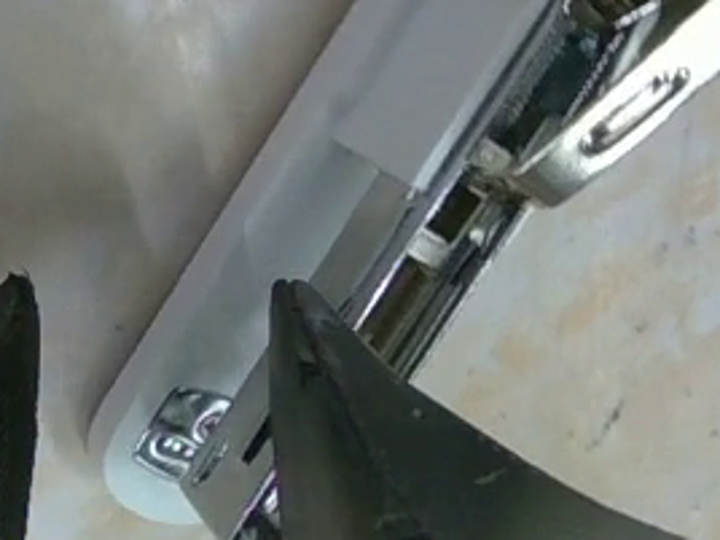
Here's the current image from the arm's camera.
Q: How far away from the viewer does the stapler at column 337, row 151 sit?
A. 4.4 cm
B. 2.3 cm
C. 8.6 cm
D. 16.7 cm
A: D. 16.7 cm
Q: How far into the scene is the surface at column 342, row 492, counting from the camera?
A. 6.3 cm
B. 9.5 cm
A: B. 9.5 cm
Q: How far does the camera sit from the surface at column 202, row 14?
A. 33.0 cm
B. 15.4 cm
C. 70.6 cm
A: B. 15.4 cm
